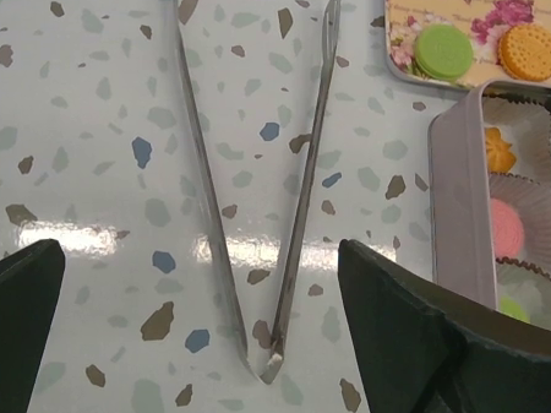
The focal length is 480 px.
Query: Find the true width of the green cookie at pixel column 443, row 48.
Result: about 1.7 inches
Query: Looking at this photo, what's the depth of the orange cookie at pixel column 530, row 54?
Result: about 14.2 inches
